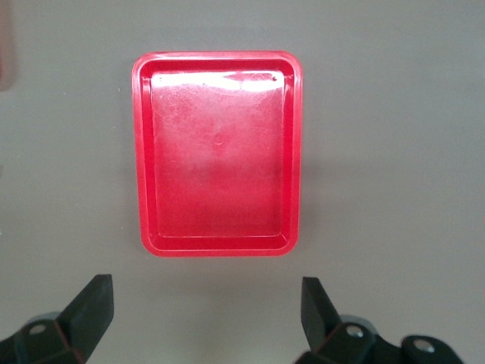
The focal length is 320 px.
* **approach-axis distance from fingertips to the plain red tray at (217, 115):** 38.4 centimetres
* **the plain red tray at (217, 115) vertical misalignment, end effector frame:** up by 10.1 centimetres
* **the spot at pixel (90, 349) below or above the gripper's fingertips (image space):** below
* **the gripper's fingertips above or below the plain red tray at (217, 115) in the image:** below
